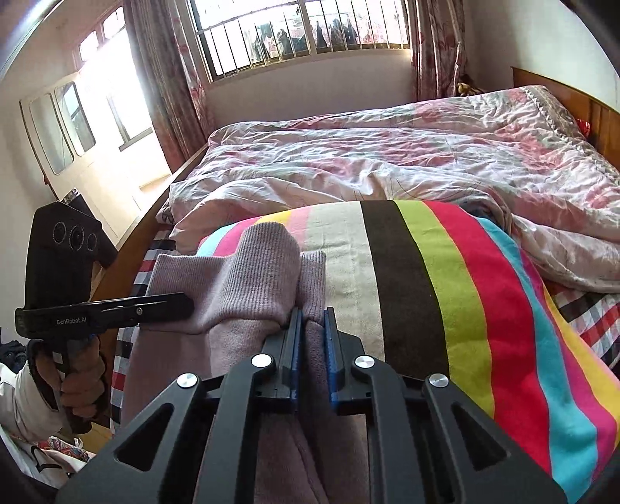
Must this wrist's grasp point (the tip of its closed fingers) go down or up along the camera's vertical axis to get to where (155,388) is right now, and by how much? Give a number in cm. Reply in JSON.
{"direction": "down", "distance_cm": 5.4}

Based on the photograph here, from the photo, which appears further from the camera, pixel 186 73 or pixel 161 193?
pixel 186 73

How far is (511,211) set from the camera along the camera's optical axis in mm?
391

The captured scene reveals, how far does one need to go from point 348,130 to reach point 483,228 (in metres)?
0.85

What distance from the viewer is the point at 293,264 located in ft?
0.45

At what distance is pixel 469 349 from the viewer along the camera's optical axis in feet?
0.44

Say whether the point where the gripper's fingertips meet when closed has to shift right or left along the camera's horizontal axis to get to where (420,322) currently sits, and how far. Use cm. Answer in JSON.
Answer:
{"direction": "right", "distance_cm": 7.5}

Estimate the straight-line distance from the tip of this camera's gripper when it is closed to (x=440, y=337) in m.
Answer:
0.09

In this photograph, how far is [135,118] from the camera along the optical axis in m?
2.59

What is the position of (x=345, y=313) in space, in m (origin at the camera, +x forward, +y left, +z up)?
(0.171, -0.024, -0.042)

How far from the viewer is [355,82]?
1.39 m

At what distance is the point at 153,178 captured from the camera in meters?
3.08

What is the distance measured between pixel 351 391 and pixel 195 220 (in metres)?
0.56

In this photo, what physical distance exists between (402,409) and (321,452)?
57mm

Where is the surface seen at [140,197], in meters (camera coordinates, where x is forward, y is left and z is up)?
(2.165, 1.979, 0.680)

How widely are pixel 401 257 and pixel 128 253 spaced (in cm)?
67.6

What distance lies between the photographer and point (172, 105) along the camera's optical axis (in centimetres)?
130.7

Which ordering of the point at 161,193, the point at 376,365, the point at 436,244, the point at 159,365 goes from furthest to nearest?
the point at 161,193 > the point at 436,244 > the point at 159,365 > the point at 376,365

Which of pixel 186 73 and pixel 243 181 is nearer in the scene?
pixel 243 181

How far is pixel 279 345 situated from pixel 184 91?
198.3cm

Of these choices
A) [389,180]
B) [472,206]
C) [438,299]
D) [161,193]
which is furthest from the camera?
[161,193]

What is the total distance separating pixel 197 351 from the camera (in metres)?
0.13

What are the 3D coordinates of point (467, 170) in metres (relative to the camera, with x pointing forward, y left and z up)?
(0.573, -0.467, 0.259)

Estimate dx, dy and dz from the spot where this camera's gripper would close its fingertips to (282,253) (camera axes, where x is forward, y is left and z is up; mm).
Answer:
(2, 17, 38)

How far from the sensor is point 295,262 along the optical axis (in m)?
0.14

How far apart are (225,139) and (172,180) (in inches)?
15.57

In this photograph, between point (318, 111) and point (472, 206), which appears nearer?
point (472, 206)
